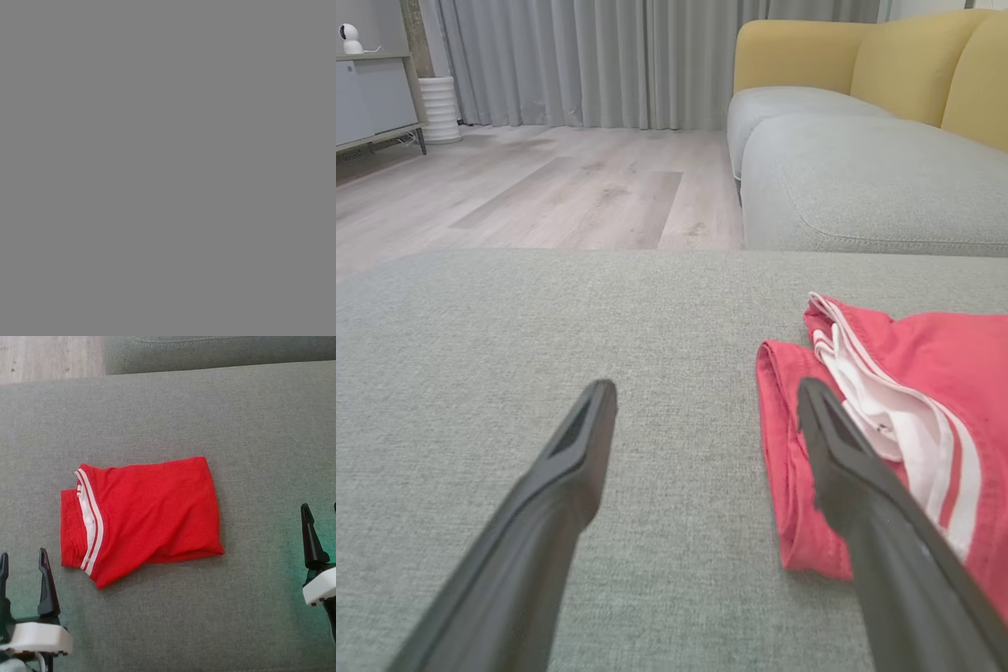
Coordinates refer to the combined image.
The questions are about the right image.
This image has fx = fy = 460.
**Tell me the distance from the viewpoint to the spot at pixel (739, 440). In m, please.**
0.19 metres

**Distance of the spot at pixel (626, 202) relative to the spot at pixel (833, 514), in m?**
1.86 metres

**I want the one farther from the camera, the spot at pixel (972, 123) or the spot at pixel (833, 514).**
The spot at pixel (972, 123)

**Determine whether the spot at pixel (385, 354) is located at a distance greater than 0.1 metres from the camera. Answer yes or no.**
Yes

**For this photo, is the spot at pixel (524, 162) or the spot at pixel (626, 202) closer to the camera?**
The spot at pixel (626, 202)

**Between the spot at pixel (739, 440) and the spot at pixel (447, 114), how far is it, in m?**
3.33 metres

